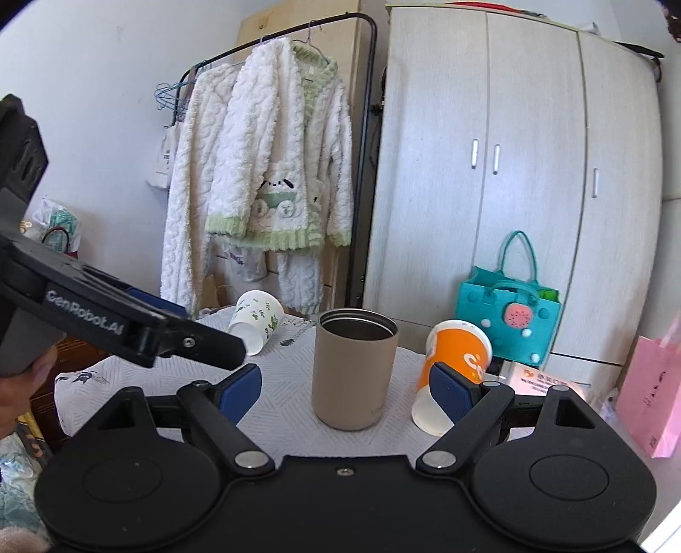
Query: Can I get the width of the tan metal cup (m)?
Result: I'd put it at 0.069 meters.
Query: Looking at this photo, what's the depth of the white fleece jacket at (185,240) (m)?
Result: Close to 0.870 meters.
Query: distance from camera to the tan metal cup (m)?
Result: It's 0.247 meters away.
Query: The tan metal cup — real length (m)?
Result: I'd guess 0.118 meters.
